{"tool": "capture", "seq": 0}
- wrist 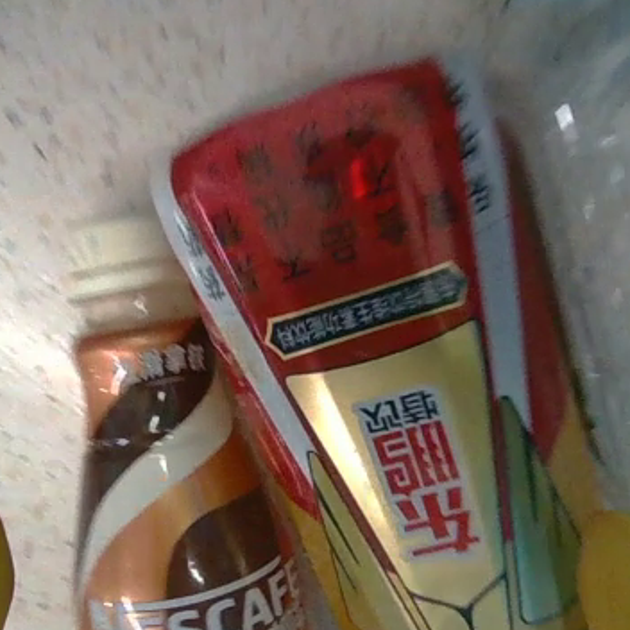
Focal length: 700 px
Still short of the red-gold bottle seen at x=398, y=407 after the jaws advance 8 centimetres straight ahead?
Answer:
No
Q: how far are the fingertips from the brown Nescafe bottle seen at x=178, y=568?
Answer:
Estimated at 7.0 centimetres.
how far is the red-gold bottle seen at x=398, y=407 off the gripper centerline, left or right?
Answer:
1.9 centimetres to the right, more or less.
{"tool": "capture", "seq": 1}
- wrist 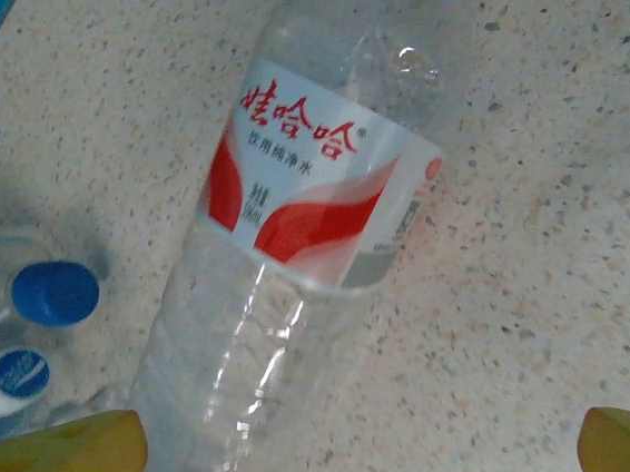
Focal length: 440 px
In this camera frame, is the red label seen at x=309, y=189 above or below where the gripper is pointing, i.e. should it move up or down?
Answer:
In the picture, up.
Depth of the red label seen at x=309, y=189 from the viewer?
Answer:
Estimated at 11.1 centimetres.
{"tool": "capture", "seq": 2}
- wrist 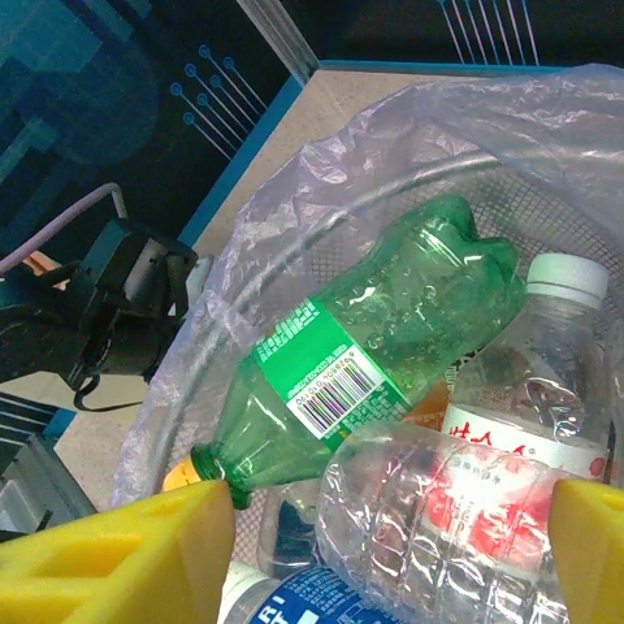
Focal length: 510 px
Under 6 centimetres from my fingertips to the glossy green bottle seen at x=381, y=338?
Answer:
No
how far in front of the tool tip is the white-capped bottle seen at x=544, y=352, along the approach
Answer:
9.9 centimetres more.
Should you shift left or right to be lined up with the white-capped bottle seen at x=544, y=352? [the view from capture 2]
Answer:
I'd say right.
